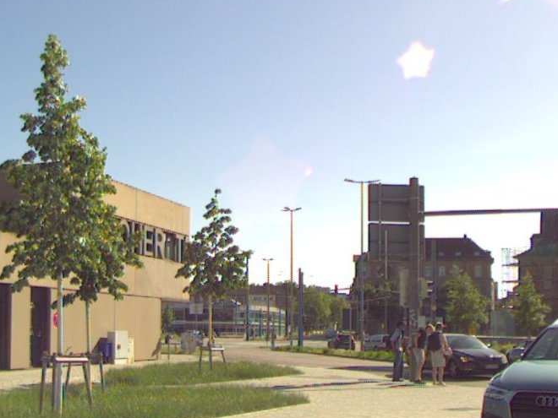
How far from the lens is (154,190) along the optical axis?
39474mm

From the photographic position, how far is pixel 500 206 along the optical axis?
28.7m

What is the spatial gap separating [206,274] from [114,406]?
14.0 m

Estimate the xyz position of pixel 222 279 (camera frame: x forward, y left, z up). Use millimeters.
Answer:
(26507, 1831, -2175)

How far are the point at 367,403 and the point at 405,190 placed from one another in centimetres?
1275

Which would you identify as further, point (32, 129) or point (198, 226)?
point (198, 226)

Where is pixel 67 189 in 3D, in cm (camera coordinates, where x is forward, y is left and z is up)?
(1334, 346, 32)

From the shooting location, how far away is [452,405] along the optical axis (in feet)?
49.6

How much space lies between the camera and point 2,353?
88.5 ft

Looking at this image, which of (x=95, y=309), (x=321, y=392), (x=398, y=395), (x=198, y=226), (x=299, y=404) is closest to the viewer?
(x=299, y=404)

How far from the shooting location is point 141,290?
37.7m

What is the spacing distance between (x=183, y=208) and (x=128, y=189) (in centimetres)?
648

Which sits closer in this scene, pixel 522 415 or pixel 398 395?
pixel 522 415

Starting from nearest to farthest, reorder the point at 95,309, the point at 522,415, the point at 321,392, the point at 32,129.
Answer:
the point at 522,415
the point at 32,129
the point at 321,392
the point at 95,309

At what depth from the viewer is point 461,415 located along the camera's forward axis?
13.3 m

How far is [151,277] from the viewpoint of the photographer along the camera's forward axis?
1529 inches

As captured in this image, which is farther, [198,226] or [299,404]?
[198,226]

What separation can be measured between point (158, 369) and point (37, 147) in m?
12.1

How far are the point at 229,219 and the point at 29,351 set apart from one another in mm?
8975

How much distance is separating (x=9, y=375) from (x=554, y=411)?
55.4ft

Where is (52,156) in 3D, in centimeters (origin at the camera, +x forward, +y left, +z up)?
(1328, 367, 83)

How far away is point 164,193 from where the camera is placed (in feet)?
133

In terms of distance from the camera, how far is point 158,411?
42.0 ft
